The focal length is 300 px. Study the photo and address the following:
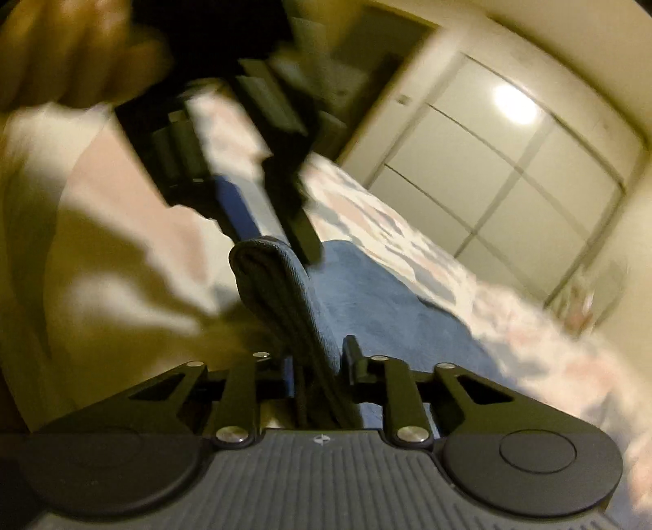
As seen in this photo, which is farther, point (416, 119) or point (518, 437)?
point (416, 119)

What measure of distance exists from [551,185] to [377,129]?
1.46 m

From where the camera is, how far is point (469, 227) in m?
2.08

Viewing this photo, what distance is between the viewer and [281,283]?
122 mm

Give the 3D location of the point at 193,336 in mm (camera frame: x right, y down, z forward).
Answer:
(-70, 32, 147)

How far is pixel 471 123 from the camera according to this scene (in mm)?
1917

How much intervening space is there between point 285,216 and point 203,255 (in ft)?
0.37

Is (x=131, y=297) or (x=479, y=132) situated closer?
(x=131, y=297)

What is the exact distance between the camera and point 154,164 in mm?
127

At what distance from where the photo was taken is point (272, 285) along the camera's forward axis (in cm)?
12.5

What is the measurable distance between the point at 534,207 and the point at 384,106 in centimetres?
141.6

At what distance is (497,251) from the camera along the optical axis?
2.02 m

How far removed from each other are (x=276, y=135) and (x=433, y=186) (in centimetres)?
227.5

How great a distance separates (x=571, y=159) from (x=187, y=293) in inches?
103.18

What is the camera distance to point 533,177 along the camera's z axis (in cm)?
181.2

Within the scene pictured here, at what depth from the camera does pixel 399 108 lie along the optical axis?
210.8 cm

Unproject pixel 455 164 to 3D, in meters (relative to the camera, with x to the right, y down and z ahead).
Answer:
(0.970, -0.845, 2.036)

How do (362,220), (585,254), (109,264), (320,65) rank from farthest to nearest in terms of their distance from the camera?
(585,254) → (362,220) → (109,264) → (320,65)

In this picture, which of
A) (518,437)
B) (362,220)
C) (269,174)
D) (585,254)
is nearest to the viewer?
(518,437)

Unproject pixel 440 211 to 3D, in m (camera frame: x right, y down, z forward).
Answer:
(0.858, -0.491, 2.148)

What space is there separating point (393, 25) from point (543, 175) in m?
2.06

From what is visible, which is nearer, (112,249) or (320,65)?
(320,65)

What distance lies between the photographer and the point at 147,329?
0.435 feet
